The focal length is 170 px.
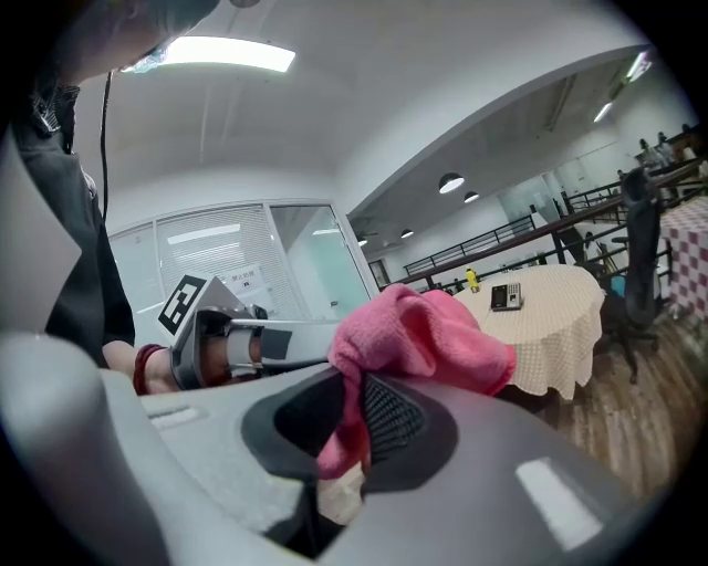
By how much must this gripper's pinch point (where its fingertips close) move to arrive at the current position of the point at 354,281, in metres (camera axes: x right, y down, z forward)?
(0.010, -0.060, 2.438)

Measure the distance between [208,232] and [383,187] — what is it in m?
2.251

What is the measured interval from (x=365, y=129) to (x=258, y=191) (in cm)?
180.3

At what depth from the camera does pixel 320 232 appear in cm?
235.7

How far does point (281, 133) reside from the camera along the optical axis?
2.269 metres

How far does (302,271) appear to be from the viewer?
2.053 meters

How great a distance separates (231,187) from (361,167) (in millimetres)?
1818

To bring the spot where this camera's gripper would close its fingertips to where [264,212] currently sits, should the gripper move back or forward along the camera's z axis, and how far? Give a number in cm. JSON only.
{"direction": "forward", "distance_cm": 168.4}

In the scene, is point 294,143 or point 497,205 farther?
point 497,205

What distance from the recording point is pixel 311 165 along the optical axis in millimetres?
2473

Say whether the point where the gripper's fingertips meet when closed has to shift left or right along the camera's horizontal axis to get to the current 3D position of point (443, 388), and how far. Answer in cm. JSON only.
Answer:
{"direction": "right", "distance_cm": 5.0}

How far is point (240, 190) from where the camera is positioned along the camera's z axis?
1701 mm

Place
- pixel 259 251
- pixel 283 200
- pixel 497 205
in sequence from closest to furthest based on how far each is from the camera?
pixel 259 251 → pixel 283 200 → pixel 497 205

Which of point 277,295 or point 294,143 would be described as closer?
point 277,295

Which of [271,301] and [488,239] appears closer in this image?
[271,301]

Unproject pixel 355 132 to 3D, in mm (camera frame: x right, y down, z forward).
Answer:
(21, -2365, 2110)

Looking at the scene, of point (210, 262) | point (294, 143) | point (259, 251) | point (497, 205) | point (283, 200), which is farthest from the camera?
point (497, 205)

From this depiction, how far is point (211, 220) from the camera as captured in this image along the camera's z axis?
4.652 feet

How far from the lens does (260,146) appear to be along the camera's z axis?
1975mm

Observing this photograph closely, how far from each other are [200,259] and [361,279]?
6.740ft

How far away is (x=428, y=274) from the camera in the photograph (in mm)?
2079

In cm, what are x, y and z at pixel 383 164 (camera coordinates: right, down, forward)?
(39.0, -158.9, 196.2)

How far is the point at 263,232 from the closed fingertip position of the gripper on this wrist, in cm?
202.8

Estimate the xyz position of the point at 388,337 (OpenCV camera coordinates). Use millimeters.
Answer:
(17, 27, 78)

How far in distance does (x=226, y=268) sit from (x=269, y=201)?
1.008 metres

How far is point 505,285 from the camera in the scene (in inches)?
30.32

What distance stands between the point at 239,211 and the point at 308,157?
1701 millimetres
